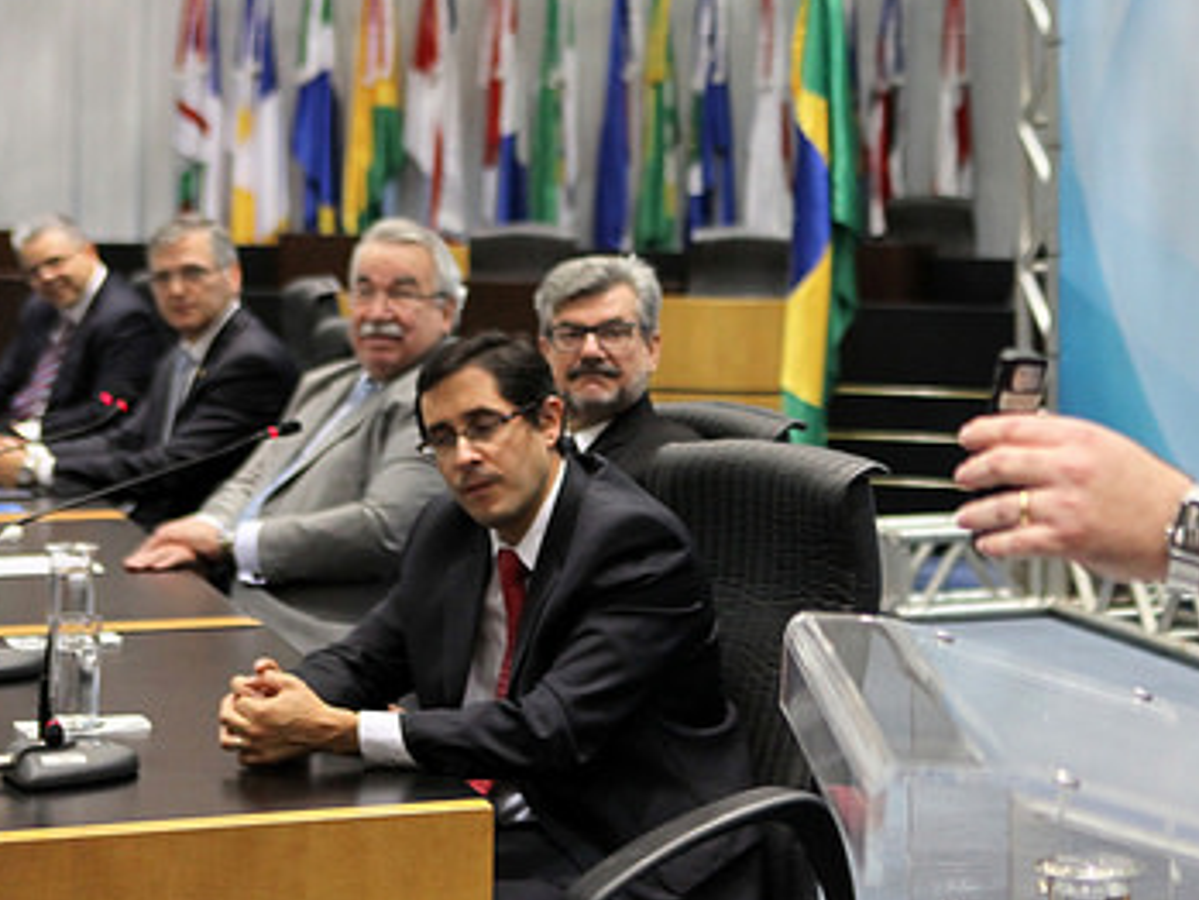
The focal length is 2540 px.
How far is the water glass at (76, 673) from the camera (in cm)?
322.3
